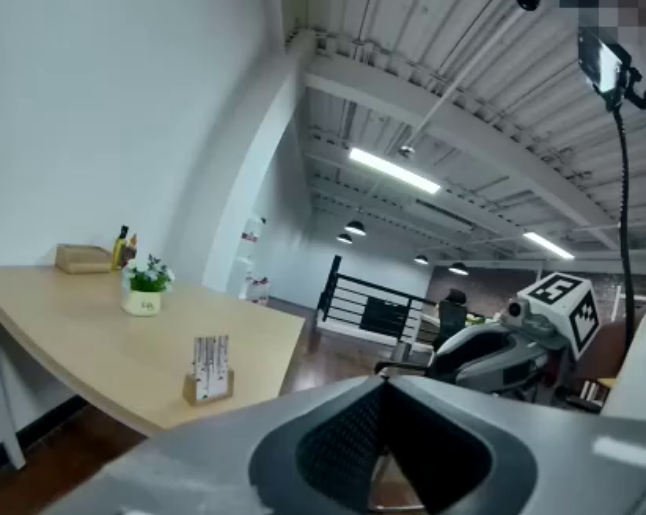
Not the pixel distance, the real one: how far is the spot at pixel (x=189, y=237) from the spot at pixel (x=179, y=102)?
0.87 m
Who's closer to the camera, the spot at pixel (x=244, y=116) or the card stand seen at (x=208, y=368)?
the card stand seen at (x=208, y=368)
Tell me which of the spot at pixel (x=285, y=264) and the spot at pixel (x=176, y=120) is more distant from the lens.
the spot at pixel (x=285, y=264)
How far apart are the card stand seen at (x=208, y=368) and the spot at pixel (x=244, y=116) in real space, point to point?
1.75 m
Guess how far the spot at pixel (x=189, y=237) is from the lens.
1.63 m
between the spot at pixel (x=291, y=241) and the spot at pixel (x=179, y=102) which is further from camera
the spot at pixel (x=291, y=241)
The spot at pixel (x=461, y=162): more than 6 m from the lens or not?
no
